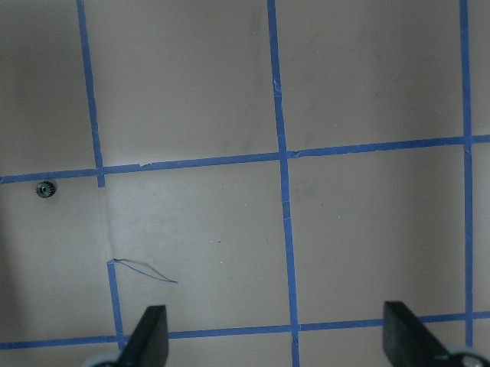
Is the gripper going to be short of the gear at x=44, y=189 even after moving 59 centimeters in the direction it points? No.
